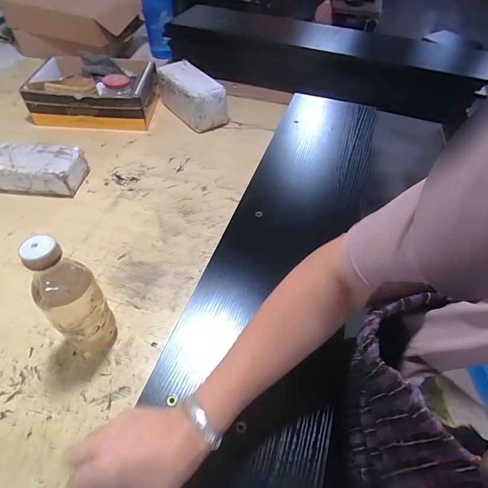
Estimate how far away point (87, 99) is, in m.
0.89
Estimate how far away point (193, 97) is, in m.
0.88
